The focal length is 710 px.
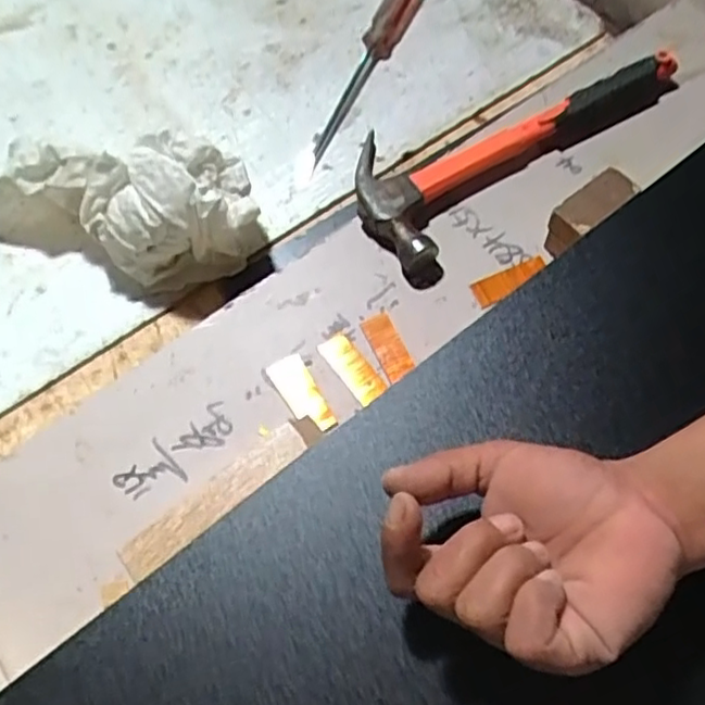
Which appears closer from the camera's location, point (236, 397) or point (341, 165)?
point (236, 397)

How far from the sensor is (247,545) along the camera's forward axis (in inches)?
13.72

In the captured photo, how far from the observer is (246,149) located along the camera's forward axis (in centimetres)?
53.3

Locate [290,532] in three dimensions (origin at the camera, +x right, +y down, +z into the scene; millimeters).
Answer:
(-31, 89, 352)

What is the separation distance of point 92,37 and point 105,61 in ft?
0.105

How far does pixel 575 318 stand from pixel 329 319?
0.148m

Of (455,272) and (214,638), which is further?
(455,272)

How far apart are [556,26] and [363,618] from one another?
49.2 centimetres

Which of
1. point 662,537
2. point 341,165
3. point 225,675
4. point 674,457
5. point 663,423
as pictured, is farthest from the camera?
point 341,165

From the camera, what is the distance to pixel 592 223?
42.5 cm

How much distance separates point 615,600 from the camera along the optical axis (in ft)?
0.882

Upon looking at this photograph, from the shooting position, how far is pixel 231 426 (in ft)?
1.358

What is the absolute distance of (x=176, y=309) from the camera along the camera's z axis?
0.476m

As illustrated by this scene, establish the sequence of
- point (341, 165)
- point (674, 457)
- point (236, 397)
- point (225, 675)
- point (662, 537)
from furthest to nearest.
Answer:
point (341, 165), point (236, 397), point (225, 675), point (674, 457), point (662, 537)

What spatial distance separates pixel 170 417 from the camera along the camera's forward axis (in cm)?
41.8

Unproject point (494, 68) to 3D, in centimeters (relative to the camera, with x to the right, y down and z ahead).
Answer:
(11.4, -22.8, 56.1)

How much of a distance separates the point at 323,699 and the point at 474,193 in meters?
0.323

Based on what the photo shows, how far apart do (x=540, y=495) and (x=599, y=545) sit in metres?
0.031

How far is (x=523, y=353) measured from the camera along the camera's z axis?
391 millimetres

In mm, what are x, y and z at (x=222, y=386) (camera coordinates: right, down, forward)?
(-78, 20, 427)

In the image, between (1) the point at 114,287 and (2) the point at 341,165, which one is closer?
(1) the point at 114,287

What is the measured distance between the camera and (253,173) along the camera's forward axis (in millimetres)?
517

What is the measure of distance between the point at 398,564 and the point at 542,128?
33.0 cm
